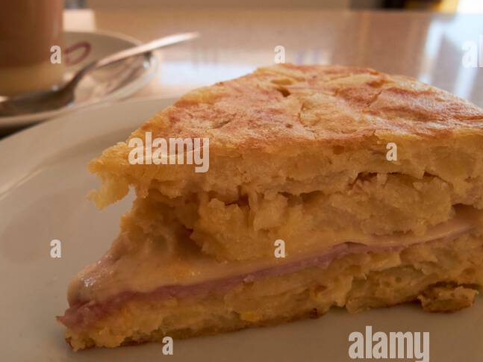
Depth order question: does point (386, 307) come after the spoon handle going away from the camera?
No
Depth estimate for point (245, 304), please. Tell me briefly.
I'd say 0.197m.
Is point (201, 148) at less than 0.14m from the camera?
No
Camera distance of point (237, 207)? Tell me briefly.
That's 0.192m.
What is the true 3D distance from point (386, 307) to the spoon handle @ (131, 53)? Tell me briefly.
About 0.181m, straight-line.
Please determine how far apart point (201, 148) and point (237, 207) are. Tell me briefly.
That's roughly 0.022m.
